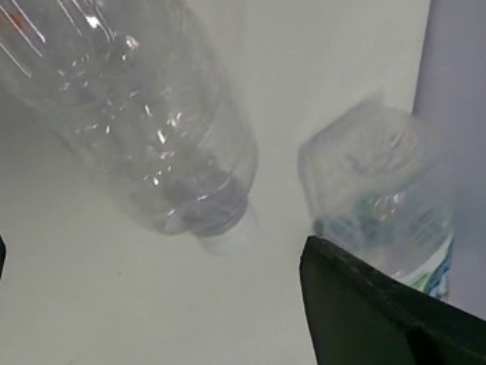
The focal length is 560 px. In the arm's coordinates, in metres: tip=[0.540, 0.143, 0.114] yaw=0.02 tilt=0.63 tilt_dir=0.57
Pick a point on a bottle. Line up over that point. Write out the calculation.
Bottle: pixel (376, 171)
Where the gripper would land: (35, 114)
Error right in the picture ≈ 0.188 m
Error up in the picture ≈ -0.074 m
Picture right, in the arm's axes = (cos(yaw), sin(yaw)) = (cos(0.02), sin(0.02)) = (1.000, 0.020)
Picture up, in the arm's axes = (-sin(yaw), cos(yaw)) = (-0.020, 1.000)
Move = error right × picture right + error up × picture up = 0.188 × (1.000, 0.020) + (-0.074) × (-0.020, 1.000) = (0.189, -0.070) m
Goal = tip + move = (0.540, 0.143) + (0.189, -0.070) = (0.729, 0.073) m
Length of the move = √(0.189² + (-0.070)²) = 0.202 m
Lined up before moving (within 0.02 m)? 0.202 ≥ 0.02, so no
